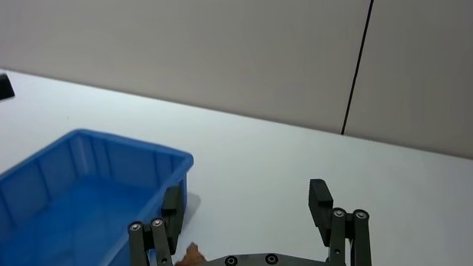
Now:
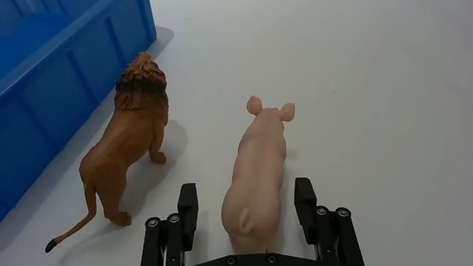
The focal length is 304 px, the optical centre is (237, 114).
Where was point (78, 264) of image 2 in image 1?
out of view
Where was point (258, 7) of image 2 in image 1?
[268, 176]
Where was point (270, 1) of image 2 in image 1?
[277, 171]
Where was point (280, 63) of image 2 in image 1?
[289, 235]
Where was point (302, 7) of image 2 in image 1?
[303, 178]
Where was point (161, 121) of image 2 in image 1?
out of view
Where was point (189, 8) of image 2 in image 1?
[212, 175]
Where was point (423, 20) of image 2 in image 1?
[401, 195]
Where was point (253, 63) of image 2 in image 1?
[266, 234]
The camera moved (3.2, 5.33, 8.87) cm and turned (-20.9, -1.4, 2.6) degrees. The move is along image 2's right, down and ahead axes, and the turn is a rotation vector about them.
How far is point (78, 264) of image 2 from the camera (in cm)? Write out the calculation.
In image 1: out of view, so can't triangulate
Depth ≈ 16.8 cm
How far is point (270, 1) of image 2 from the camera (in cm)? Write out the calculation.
In image 1: (277, 171)
Lens distortion: small
With the camera's turn undone = (277, 171) rotated by (20.9, 1.4, -2.6) degrees = (285, 57)
Disparity in y = 57 - 1 = 56 px
Pixels from centre = 57 - 114 = -57 px
Depth = (focal length * move down - pixels from centre * move ahead) / disparity = (304 * 5.33 - (-57) * 8.87) / 56 = (1620.32 - (-505.59)) / 56 = 2125.91 / 56 = 38.0 cm
